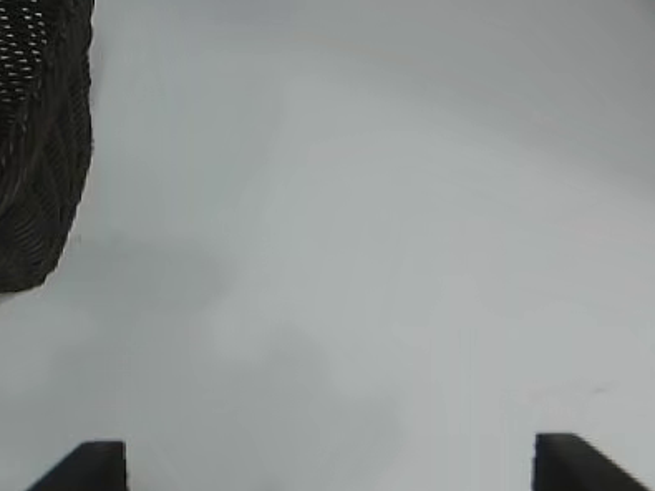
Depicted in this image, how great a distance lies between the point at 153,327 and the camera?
1.417 ft

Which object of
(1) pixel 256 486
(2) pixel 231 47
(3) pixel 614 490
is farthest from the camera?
(2) pixel 231 47

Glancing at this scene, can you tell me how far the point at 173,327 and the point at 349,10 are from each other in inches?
11.91

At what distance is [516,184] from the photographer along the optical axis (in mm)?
488

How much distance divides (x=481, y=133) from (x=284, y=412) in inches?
8.84

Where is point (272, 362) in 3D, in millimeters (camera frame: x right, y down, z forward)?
(-27, 57, 413)

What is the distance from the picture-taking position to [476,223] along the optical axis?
0.469 metres

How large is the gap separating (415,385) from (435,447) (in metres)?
0.034

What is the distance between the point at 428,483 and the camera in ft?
1.193

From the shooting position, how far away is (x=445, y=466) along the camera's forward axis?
0.369m

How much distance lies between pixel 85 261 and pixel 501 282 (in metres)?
0.225

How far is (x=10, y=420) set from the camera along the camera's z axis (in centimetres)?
40.0

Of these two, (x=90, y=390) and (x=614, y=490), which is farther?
(x=90, y=390)

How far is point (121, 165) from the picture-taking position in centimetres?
52.2

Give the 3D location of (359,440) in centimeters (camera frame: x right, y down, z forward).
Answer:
(1.4, 8.8, 38.0)

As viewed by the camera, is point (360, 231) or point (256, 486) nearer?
point (256, 486)

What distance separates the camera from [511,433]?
37.8cm

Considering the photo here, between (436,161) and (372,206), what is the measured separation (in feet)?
0.174

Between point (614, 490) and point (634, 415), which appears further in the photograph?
point (634, 415)

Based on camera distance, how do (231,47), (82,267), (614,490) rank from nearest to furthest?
(614,490) < (82,267) < (231,47)

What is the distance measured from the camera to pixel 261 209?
0.487 metres

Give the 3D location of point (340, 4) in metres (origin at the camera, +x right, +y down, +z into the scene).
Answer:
(0.010, -0.177, 0.634)

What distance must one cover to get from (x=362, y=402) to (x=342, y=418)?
13mm
